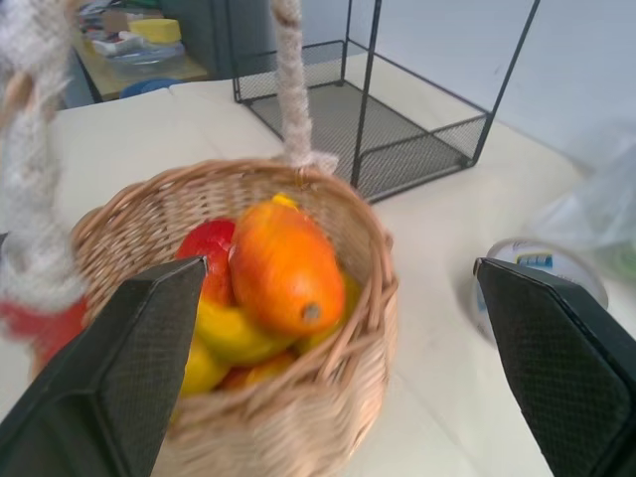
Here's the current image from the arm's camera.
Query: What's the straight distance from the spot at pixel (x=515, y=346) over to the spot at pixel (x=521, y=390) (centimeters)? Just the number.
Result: 0.9
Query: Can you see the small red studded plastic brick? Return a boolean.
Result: false
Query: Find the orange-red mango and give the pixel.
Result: (x=285, y=269)
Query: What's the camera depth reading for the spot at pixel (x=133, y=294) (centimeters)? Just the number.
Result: 7.2
